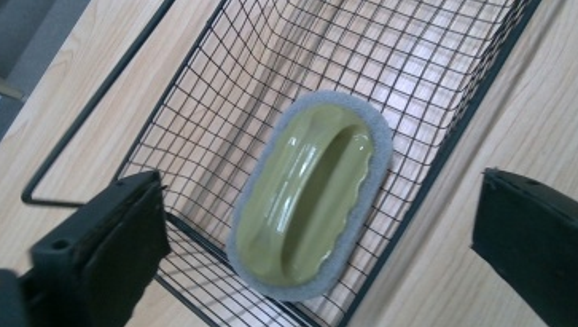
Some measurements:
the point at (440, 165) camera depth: 14 centimeters
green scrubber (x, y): (309, 192)
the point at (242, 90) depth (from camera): 26 centimeters
